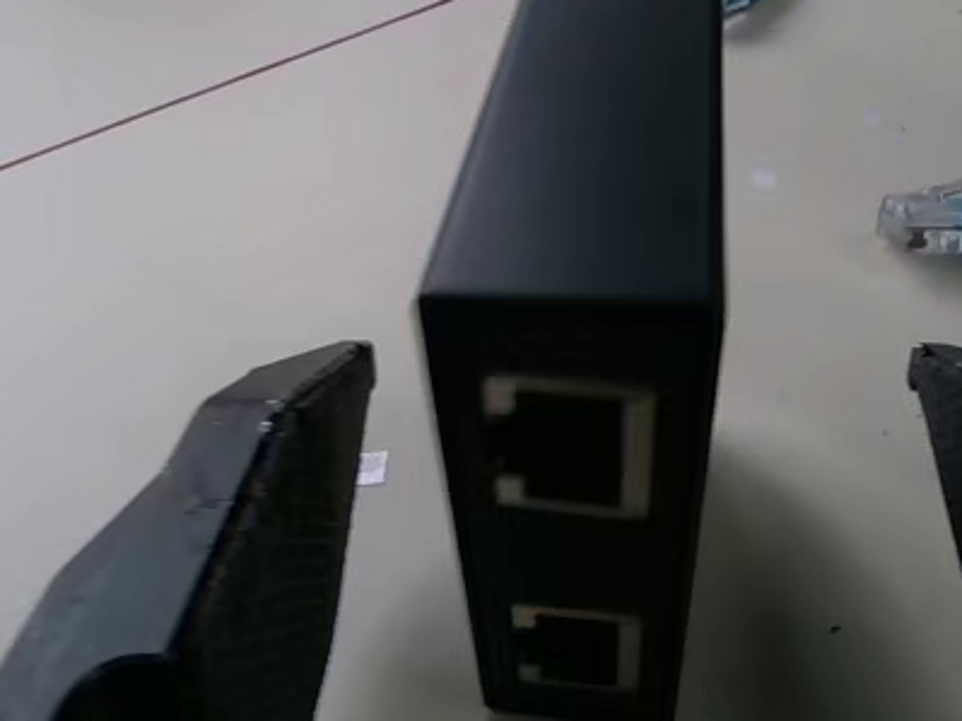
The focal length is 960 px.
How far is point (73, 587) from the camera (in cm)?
6.1
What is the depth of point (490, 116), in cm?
8.6
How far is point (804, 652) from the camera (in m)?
0.103
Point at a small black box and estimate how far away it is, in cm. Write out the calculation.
Location: (575, 346)
Edges: (425, 356), (719, 356)
Apparent span = 719 - 425 = 294 px
Actual span: about 2.1 cm
Depth = focal length * actual span / apparent span = 960 * 2.1 / 294 = 6.9 cm
